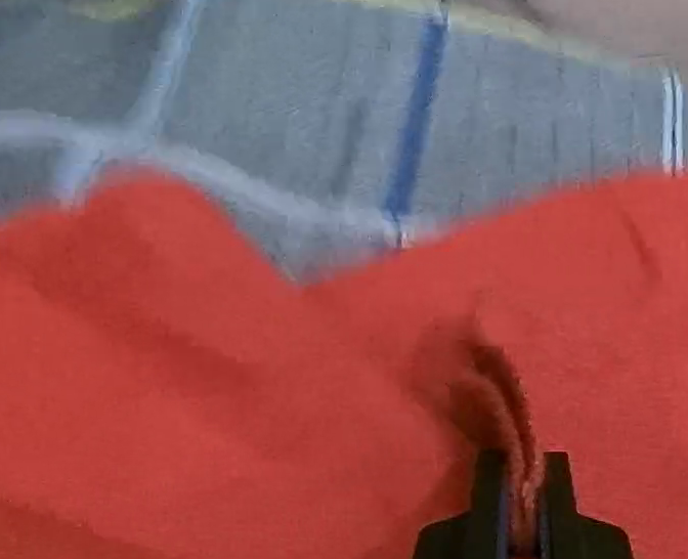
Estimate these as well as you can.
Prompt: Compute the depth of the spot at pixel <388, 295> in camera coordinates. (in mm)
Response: Depth: 192 millimeters.

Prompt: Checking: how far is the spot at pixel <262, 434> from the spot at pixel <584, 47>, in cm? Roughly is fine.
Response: That's roughly 22 centimeters.

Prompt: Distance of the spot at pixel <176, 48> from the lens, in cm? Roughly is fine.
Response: The spot at pixel <176, 48> sits about 27 centimeters away.

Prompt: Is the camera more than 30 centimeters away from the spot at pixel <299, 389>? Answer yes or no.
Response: no

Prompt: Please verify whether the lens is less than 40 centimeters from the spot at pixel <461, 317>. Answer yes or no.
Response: yes

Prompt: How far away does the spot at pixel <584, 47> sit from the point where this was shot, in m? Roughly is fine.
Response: It's roughly 0.26 meters from the lens.

